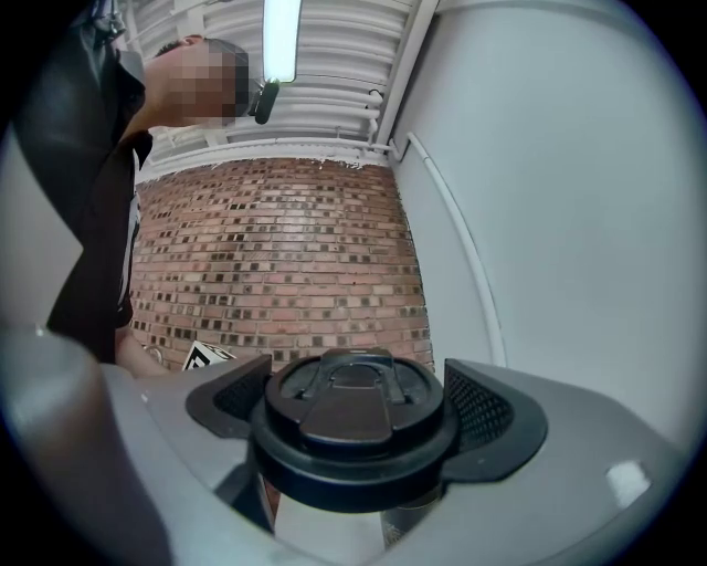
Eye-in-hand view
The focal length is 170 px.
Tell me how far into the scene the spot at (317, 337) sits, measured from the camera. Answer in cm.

About 71.0 cm.

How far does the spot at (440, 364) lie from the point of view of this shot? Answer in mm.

About 710 mm.

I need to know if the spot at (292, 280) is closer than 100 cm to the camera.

Yes.

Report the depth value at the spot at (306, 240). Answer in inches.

About 34.5 in.

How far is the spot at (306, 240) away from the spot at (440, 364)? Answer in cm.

About 93.4 cm.

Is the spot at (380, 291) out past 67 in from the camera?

No.

